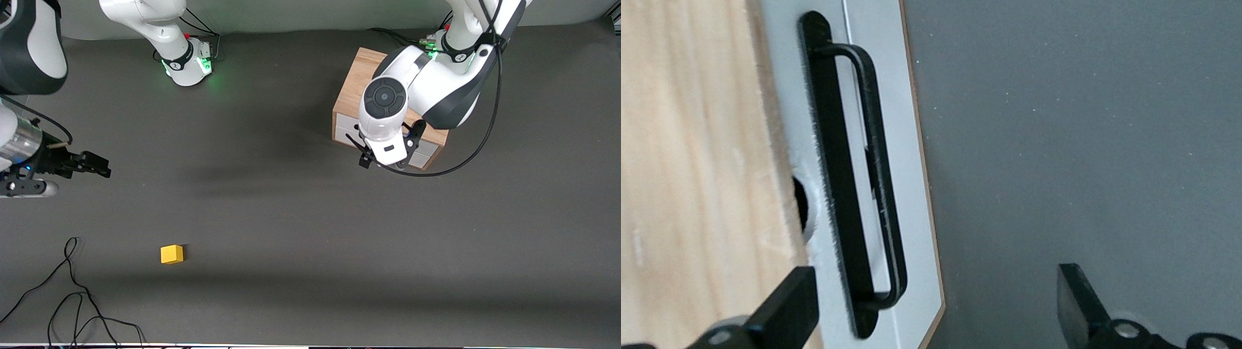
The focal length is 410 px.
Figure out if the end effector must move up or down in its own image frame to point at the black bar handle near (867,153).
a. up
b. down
a
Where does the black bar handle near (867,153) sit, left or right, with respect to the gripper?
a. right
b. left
b
